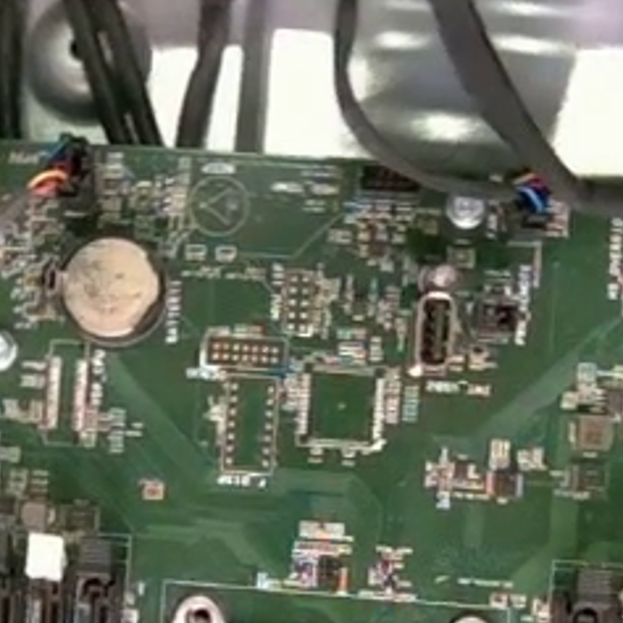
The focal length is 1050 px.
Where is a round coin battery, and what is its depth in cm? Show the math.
Pixel: (109, 290)
Edge pixels: (75, 253), (146, 323)
Size in pixels = sqrt((146 - 75)^2 + (323 - 253)^2) = 100 px
True size ≈ 2.0 cm
Distance = focal length * true size / size in pixels = 1050 * 2.0 / 100 = 21.0 cm
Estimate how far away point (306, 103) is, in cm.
22.7
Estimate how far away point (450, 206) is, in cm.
21.0
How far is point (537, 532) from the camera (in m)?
0.21
